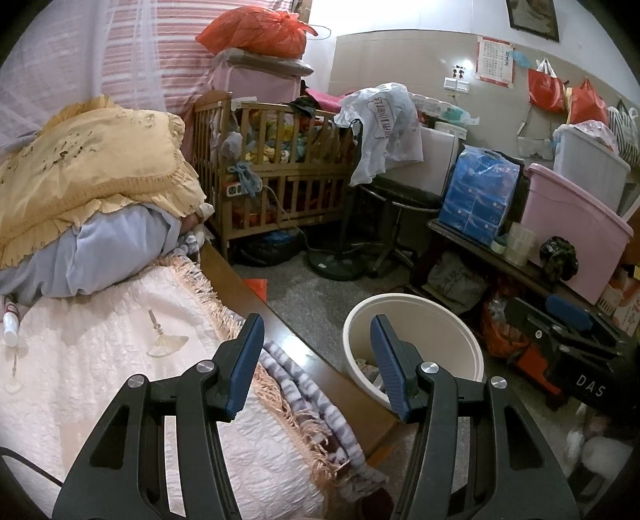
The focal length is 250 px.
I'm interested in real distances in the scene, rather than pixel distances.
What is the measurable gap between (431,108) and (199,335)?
4.467ft

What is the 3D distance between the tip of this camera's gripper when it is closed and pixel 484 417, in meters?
0.095

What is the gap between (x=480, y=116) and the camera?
1.031 metres

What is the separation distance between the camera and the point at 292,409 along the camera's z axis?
0.239 metres

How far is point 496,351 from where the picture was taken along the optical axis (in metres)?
0.756

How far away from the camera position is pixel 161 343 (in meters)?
0.296

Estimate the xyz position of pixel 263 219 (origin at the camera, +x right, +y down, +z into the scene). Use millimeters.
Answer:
(-258, -203, 1178)

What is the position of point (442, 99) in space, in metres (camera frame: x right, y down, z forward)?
(0.804, -1.031, 1.173)

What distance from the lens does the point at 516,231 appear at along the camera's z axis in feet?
2.412

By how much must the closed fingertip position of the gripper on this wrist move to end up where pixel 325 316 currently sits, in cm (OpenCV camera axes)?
(4.0, 20.3, 92.2)

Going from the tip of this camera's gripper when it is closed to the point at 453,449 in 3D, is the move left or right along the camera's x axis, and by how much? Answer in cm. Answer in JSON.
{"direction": "right", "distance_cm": 3.7}

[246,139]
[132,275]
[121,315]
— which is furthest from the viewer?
[246,139]

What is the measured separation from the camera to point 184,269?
0.415 meters

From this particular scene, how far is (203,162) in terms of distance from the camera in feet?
3.732

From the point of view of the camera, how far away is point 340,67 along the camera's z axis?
163.4cm

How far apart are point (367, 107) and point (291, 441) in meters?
1.107

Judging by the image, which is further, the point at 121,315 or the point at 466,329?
the point at 466,329

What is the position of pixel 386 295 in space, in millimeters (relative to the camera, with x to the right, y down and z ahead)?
(136, 66, 465)

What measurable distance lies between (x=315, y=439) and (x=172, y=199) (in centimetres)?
47.1

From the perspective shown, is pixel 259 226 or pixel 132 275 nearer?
pixel 132 275

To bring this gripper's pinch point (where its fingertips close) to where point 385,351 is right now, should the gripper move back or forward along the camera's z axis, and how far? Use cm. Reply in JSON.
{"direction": "back", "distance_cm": 3.2}

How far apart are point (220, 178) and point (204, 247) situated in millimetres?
515

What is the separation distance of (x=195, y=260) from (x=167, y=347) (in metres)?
0.219

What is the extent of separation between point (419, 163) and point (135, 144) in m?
1.180

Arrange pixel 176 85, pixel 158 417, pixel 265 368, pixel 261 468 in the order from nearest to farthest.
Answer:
pixel 158 417 → pixel 261 468 → pixel 265 368 → pixel 176 85

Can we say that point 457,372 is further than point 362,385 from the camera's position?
Yes

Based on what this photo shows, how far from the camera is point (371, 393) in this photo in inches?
11.23
